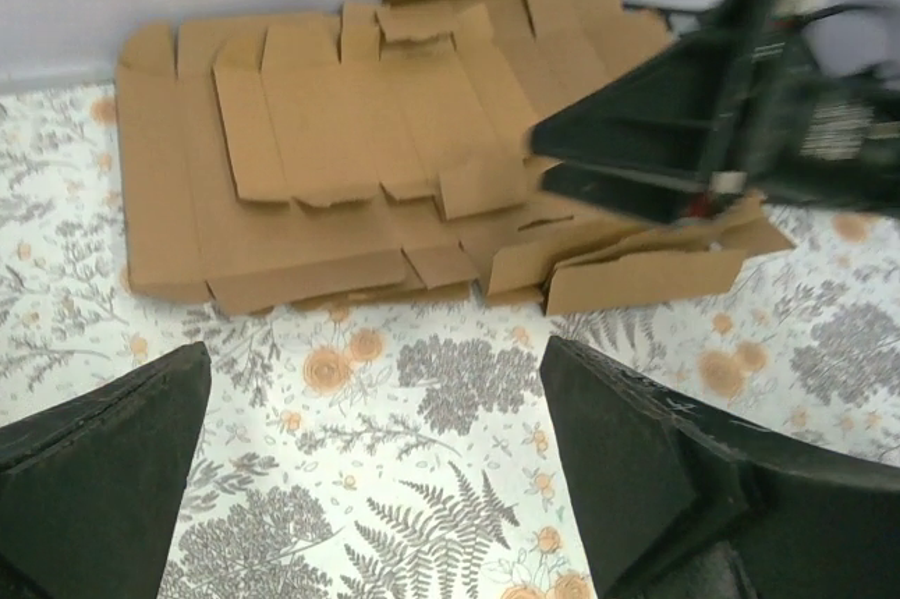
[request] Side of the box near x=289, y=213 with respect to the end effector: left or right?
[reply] left
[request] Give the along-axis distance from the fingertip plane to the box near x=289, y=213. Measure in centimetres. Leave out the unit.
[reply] 32.9
